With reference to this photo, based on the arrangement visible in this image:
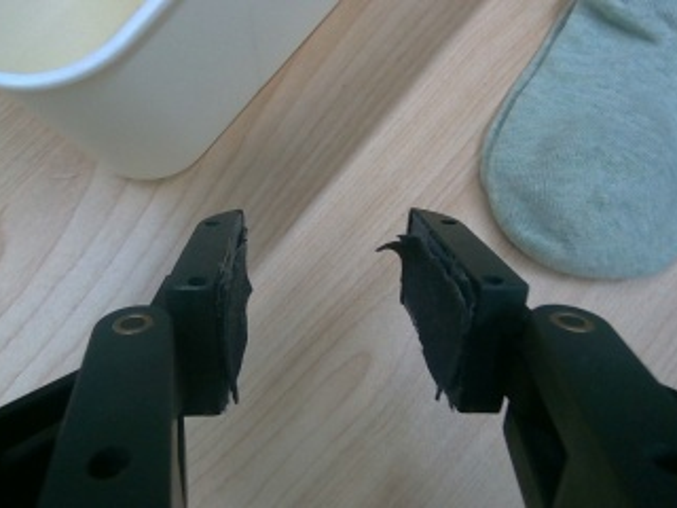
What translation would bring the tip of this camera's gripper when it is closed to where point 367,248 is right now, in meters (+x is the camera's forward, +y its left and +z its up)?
(0.047, -0.010, 0.008)

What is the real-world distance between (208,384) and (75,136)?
0.074 m

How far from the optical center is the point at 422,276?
0.337ft

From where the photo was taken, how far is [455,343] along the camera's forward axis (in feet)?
0.280

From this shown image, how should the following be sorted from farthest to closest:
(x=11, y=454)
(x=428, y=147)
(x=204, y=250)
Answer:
1. (x=428, y=147)
2. (x=204, y=250)
3. (x=11, y=454)

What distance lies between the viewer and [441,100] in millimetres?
171

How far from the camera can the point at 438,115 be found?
17.0cm

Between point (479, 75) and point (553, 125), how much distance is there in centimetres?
3.2

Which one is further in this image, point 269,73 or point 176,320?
point 269,73

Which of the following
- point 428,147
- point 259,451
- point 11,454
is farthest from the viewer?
point 428,147

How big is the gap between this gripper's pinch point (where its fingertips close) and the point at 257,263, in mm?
52

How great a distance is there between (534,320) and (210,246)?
0.201ft

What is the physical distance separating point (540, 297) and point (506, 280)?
89 millimetres

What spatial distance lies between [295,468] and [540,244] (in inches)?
4.32

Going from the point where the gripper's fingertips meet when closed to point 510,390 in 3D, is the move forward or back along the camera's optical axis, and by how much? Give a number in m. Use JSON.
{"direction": "back", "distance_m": 0.029}

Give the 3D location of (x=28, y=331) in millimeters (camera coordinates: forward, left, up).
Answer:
(148, 107, -27)

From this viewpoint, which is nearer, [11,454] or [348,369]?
[11,454]

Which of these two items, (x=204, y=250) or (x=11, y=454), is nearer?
(x=11, y=454)

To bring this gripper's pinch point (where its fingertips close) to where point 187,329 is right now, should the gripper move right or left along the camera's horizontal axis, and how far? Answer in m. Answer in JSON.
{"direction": "left", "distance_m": 0.025}

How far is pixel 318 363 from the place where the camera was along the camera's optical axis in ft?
0.500

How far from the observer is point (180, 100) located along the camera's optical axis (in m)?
0.120

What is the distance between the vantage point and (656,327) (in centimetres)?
16.2

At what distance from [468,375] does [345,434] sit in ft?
0.252

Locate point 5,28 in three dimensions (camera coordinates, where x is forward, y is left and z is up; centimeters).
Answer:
(12.8, 10.1, 6.9)

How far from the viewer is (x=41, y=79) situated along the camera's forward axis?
79 mm

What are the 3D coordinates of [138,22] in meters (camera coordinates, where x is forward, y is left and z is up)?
(0.086, 0.039, 0.046)

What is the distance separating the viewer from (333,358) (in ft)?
0.501
